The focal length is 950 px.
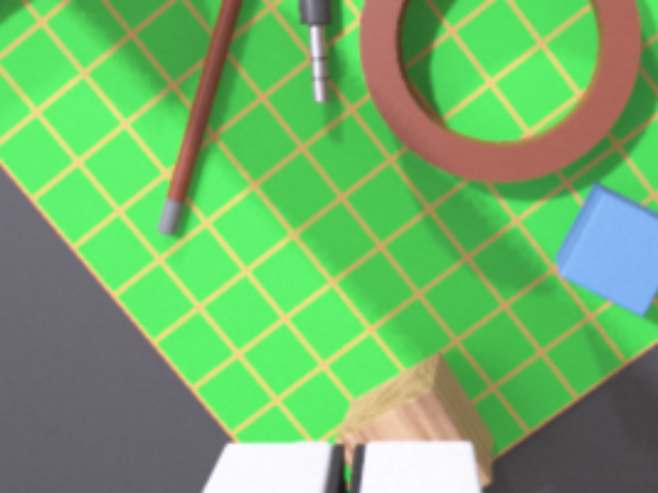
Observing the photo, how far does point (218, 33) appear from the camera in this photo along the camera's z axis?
14.66 inches

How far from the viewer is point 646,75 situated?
353 mm

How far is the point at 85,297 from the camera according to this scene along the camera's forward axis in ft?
1.353

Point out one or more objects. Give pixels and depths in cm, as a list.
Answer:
- block (417, 415): 34.9 cm
- cube (619, 250): 33.4 cm
- pen (215, 60): 37.5 cm

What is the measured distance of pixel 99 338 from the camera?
415 millimetres

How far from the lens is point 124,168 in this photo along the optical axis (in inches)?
15.64

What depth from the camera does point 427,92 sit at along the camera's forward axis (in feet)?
1.213
